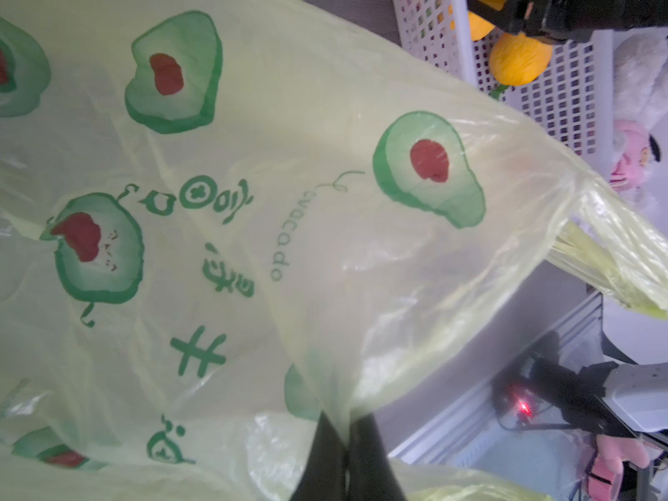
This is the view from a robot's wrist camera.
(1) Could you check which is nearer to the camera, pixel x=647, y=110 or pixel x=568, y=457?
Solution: Pixel x=647, y=110.
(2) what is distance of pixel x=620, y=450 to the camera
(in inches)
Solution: 26.2 inches.
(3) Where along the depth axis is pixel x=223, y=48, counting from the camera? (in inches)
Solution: 5.1 inches.
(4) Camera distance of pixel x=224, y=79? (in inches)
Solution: 5.2 inches.
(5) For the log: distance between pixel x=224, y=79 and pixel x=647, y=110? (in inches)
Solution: 25.6 inches.
